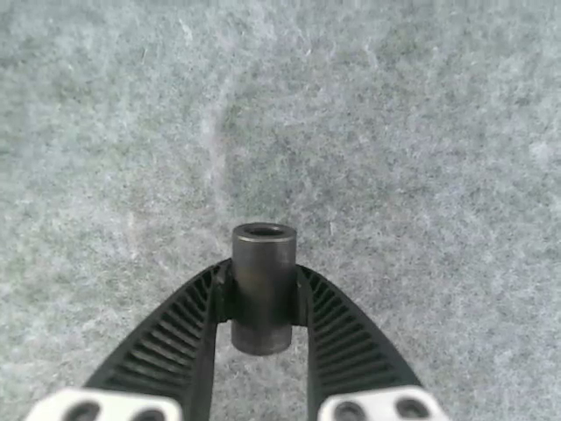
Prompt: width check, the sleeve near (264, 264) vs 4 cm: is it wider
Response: No.

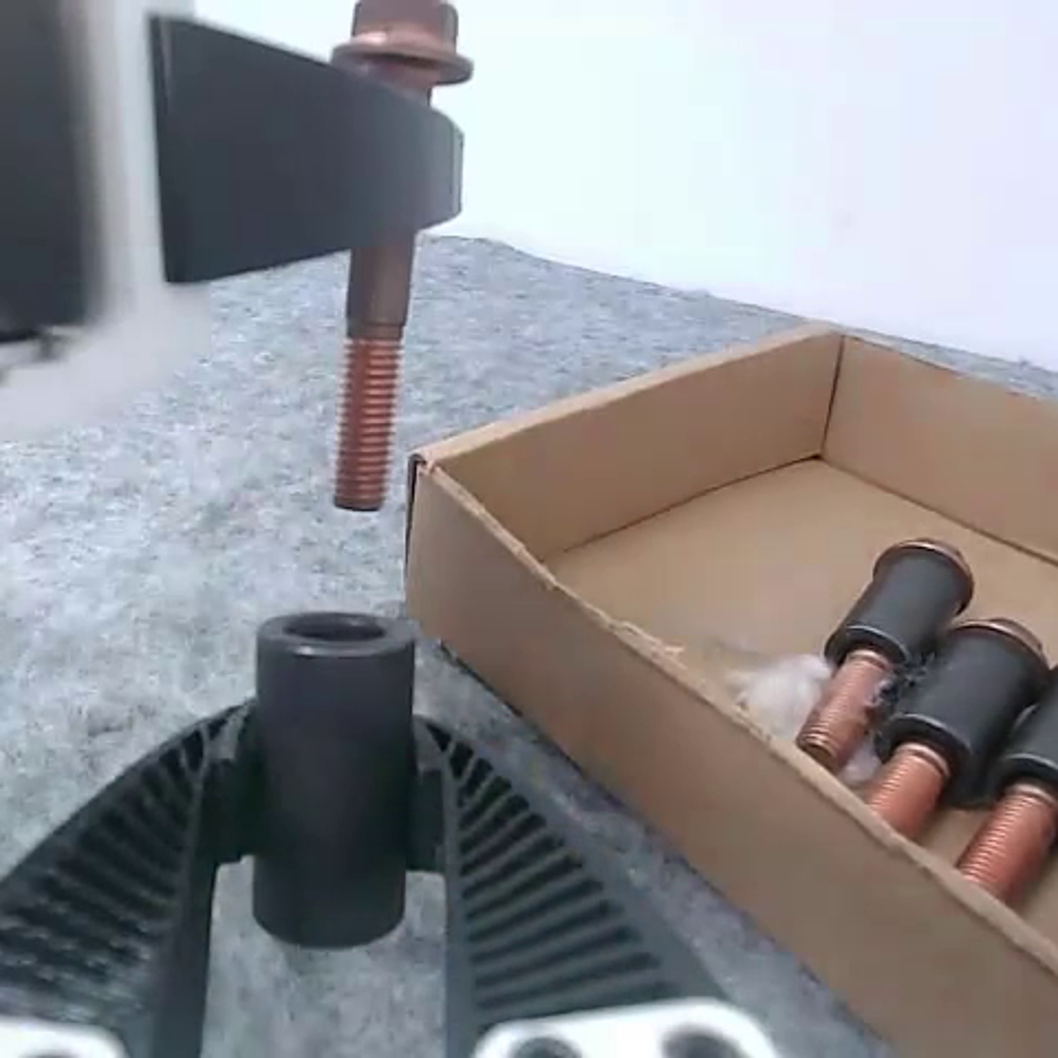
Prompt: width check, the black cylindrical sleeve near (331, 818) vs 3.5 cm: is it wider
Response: No.

